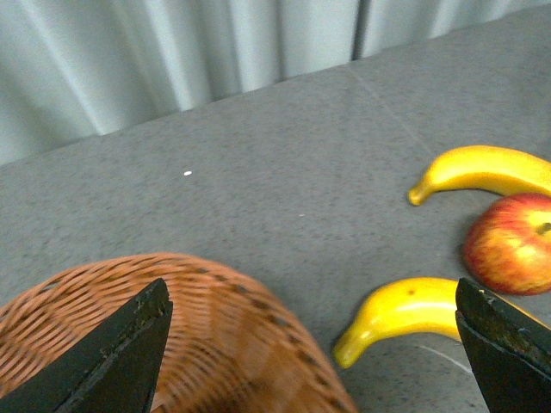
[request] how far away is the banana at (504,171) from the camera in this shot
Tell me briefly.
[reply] The banana at (504,171) is at a depth of 306 mm.
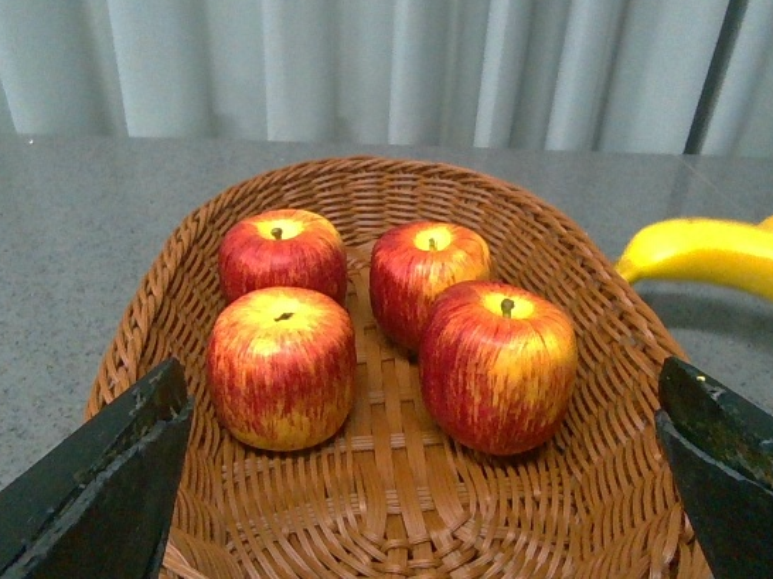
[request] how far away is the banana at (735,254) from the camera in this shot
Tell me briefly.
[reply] The banana at (735,254) is at a depth of 321 mm.
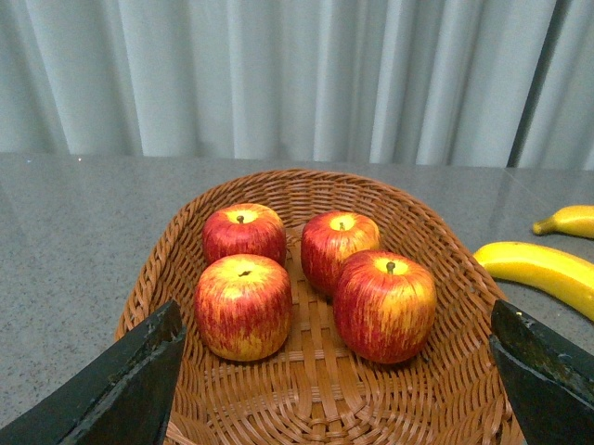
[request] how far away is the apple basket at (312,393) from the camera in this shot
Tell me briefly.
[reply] The apple basket at (312,393) is at a depth of 238 mm.
